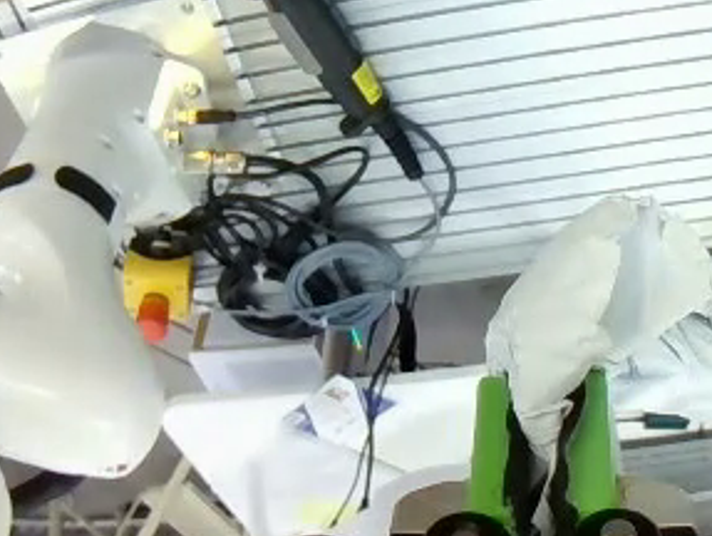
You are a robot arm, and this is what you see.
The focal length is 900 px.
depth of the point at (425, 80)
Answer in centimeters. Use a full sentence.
Measured from the camera, the point at (425, 80) is 81.7 centimeters away.
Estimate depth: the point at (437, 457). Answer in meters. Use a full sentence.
From the viewpoint of this photo, the point at (437, 457) is 1.070 meters away.
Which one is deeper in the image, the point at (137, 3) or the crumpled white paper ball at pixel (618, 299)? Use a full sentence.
Between the point at (137, 3) and the crumpled white paper ball at pixel (618, 299), the one that lies farther from the camera is the point at (137, 3).
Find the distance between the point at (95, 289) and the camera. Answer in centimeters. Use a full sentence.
The distance from the camera to the point at (95, 289) is 64.1 centimeters.
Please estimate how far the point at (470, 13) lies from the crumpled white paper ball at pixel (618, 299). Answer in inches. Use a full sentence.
The real-world distance between the point at (470, 13) and the crumpled white paper ball at pixel (618, 299) is approximately 26.0 inches.
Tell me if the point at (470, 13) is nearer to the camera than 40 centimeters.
No.
